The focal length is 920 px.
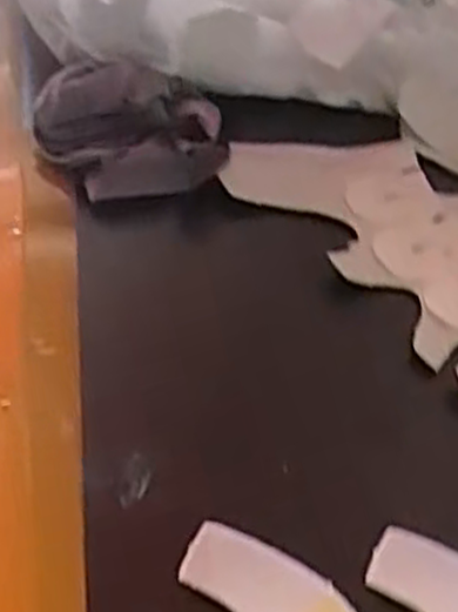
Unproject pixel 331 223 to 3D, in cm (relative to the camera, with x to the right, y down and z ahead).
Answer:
(5.0, -4.0, 44.6)

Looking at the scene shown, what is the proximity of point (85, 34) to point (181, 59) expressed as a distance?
0.180ft

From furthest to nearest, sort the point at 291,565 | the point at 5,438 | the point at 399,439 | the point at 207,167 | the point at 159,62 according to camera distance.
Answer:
the point at 159,62
the point at 207,167
the point at 399,439
the point at 5,438
the point at 291,565

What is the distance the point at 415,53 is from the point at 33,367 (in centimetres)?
27.5

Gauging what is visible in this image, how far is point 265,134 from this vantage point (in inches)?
19.59

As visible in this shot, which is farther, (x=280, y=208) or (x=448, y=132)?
(x=448, y=132)

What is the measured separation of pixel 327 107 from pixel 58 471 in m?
0.267

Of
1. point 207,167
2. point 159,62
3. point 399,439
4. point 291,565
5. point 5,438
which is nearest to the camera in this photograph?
point 291,565

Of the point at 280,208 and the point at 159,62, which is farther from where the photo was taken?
the point at 159,62

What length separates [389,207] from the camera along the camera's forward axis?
0.457 meters

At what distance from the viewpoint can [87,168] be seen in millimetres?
450

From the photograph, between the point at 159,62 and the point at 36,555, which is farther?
the point at 159,62

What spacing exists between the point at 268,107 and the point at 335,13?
66 mm

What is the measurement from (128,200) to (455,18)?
0.735 feet

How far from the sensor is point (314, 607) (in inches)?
12.18

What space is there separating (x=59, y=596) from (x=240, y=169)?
23.0 centimetres

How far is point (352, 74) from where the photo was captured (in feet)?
1.620

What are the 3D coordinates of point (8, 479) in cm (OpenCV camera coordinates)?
(-8.0, 6.3, 34.2)

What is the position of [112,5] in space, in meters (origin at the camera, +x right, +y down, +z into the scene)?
(-0.062, -0.160, 0.485)

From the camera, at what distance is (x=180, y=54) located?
1.652ft

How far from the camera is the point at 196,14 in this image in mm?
481

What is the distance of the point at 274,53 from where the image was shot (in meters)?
0.498

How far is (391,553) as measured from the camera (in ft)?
1.060
